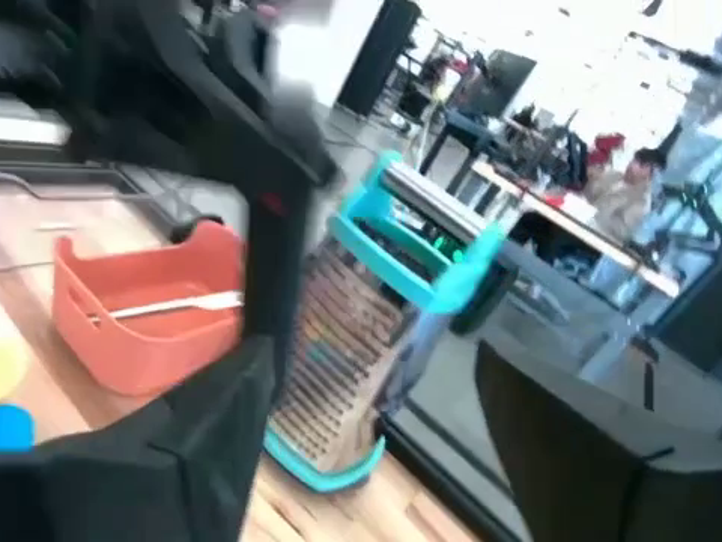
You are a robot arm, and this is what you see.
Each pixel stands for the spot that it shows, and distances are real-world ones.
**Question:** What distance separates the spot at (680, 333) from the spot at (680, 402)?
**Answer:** Approx. 0.86 m

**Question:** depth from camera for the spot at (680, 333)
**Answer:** Approx. 4.18 m

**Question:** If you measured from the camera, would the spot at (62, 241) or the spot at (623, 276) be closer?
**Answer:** The spot at (62, 241)

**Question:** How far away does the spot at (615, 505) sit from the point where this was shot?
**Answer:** Approx. 0.06 m

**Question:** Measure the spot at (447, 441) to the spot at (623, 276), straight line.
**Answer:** Approx. 1.65 m

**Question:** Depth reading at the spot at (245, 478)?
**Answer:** Approx. 0.08 m

